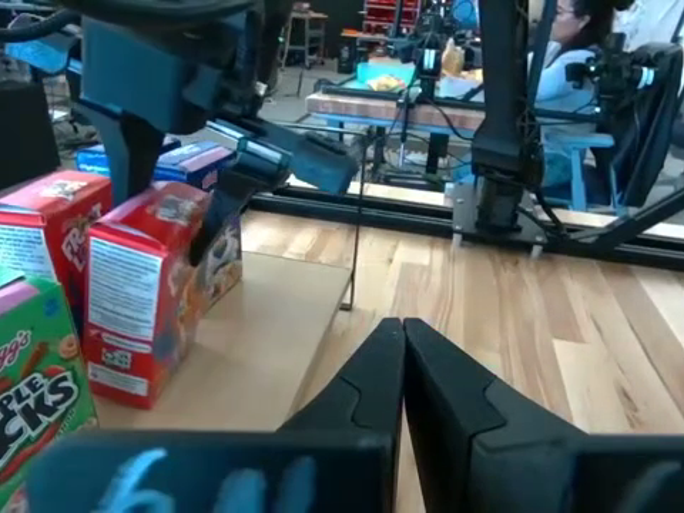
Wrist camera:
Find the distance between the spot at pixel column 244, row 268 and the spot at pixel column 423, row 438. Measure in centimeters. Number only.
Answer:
38.7
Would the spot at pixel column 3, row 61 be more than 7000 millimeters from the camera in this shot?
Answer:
no
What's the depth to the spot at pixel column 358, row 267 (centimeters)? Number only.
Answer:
56.5
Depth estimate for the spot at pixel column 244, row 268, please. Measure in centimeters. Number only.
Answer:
45.3
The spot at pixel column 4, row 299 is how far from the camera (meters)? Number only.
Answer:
0.179
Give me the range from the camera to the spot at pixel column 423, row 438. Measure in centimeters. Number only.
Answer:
8.2
